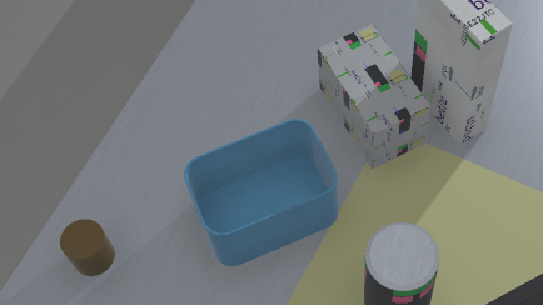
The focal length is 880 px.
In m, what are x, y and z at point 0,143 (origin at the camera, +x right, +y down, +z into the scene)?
(-0.596, -0.020, 1.988)

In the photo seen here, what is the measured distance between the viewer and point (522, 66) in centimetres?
100.4

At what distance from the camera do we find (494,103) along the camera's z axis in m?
0.98

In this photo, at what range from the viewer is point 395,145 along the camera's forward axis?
93.4 cm

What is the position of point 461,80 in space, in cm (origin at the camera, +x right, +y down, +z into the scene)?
(19.0, -7.2, 87.3)

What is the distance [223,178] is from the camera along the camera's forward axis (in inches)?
37.08

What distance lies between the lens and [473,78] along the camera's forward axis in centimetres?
84.6

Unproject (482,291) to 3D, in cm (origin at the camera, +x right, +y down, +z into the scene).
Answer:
(21.3, 14.1, 87.5)

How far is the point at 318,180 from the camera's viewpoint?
37.42 inches

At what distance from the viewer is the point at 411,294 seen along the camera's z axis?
0.77 metres

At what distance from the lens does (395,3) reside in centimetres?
106.4

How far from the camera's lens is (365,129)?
2.974 feet
